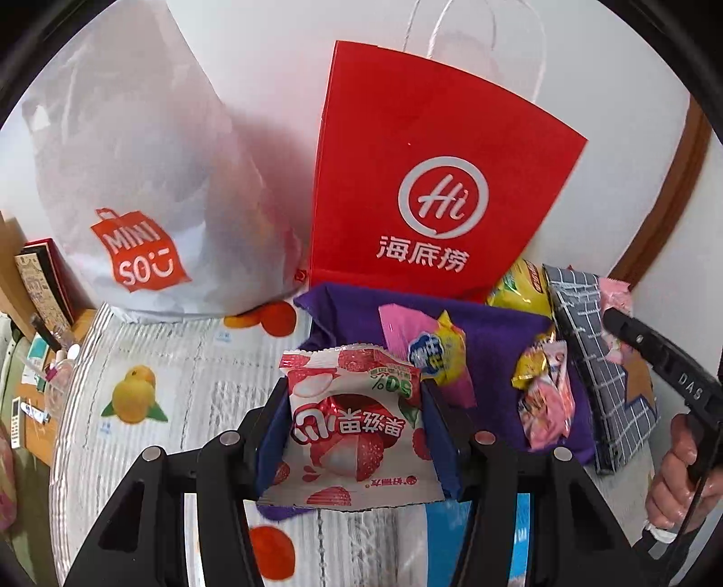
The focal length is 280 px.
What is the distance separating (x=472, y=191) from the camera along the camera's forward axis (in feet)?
0.700

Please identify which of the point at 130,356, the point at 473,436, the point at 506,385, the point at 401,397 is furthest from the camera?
the point at 506,385

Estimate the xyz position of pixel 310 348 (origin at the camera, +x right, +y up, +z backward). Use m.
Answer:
(-0.040, -0.030, -0.236)

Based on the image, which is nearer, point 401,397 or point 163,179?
point 401,397

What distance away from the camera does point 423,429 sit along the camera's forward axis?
0.311 feet

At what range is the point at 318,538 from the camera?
0.168 meters

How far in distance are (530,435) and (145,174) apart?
397 mm

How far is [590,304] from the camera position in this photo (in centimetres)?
36.2

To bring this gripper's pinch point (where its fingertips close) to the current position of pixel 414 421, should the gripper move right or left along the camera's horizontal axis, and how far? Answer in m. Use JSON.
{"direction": "right", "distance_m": 0.022}

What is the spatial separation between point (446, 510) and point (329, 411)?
5.43 inches

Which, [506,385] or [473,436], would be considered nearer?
[473,436]

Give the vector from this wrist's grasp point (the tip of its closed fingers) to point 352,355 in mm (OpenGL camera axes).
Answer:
(-1, 18, 24)

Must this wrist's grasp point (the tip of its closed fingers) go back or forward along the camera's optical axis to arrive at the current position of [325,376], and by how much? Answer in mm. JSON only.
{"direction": "back", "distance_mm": 31}

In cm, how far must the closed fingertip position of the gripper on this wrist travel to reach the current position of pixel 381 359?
2.9

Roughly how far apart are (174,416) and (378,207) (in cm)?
26.7

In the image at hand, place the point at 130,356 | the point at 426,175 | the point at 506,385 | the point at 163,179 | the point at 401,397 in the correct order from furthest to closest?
the point at 506,385 → the point at 130,356 → the point at 426,175 → the point at 163,179 → the point at 401,397

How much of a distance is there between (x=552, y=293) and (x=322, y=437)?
15.89 inches

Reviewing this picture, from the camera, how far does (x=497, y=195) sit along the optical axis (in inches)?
8.38

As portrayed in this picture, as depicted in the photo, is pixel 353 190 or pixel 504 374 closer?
pixel 353 190

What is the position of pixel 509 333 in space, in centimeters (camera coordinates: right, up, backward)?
(20.3, -2.7, -33.1)

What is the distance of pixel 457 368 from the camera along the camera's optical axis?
9.09 inches

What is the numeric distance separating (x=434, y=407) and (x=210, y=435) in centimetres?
20.7

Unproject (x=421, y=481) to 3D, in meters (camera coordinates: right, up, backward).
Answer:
(0.023, -0.059, -0.084)

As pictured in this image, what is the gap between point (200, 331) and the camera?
0.268 meters

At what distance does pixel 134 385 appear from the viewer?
20.9cm

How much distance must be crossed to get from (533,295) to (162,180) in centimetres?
45.0

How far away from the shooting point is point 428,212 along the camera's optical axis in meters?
0.234
